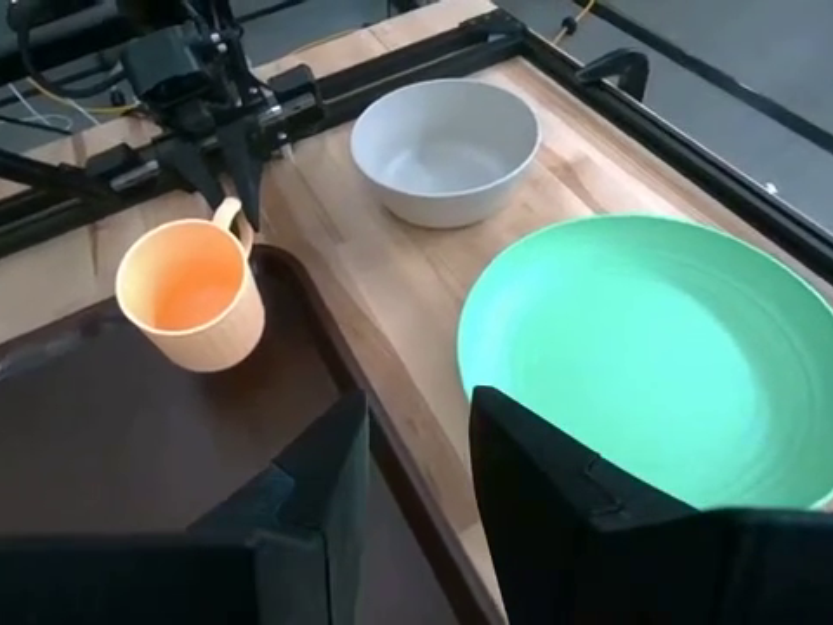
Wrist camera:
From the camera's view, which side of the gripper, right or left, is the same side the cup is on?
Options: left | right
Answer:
left
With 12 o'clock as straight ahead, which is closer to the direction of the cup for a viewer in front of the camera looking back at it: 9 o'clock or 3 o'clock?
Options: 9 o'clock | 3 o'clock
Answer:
3 o'clock
